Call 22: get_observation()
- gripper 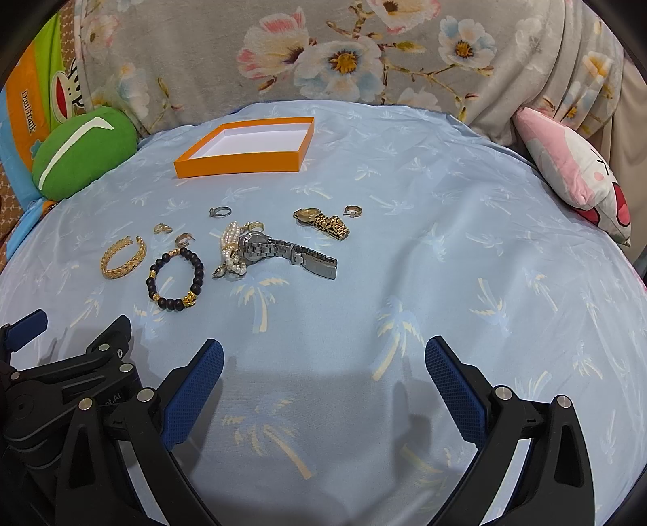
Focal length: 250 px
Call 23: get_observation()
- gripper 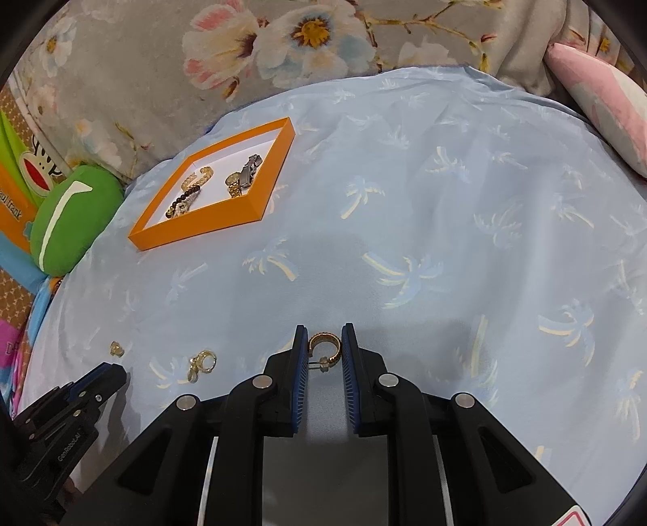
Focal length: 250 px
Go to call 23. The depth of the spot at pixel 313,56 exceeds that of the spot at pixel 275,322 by 18.9 cm.
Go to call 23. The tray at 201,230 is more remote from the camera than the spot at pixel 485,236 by 9.7 cm.
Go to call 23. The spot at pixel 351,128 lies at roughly 29.1 cm from the camera.
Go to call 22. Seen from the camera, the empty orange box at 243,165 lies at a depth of 32.1 cm.
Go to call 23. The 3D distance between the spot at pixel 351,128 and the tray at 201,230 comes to 22.5 cm.
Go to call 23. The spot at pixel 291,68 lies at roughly 36.0 cm from the camera.
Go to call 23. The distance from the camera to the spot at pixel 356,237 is 17.7 cm.
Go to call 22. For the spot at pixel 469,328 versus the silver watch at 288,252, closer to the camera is the spot at pixel 469,328.
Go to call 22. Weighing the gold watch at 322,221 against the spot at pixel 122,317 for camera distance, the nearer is the spot at pixel 122,317.
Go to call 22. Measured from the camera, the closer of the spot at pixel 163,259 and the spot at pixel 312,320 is the spot at pixel 312,320.
